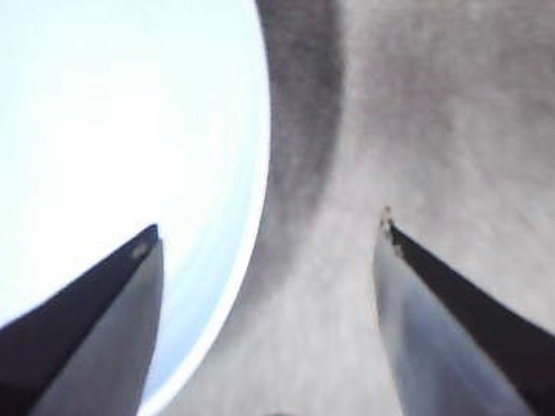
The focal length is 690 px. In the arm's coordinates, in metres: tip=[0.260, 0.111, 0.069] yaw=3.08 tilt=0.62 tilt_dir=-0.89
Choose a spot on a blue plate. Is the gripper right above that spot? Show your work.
Blue plate: at (14, 82)
Spot straight below the gripper: (374, 239)
Gap right in the image: about -0.120 m
Gap up in the image: about 0.044 m
Image right, in the arm's axes = (cos(yaw), sin(yaw)) = (cos(3.08), sin(3.08)) = (-0.998, 0.062)
Image up, in the arm's axes = (-sin(yaw), cos(yaw)) = (-0.062, -0.998)
Move = gap right * image right + gap up * image up = -0.120 * (-0.998, 0.062) + 0.044 * (-0.062, -0.998) = (0.117, -0.051) m
Goal = tip + move = (0.260, 0.111) + (0.117, -0.051) = (0.377, 0.060) m
Length of the move = sqrt(0.117^2 + (-0.051)^2) = 0.128 m
Lined up (within 0.02 m)? 0.128 >= 0.02, so no
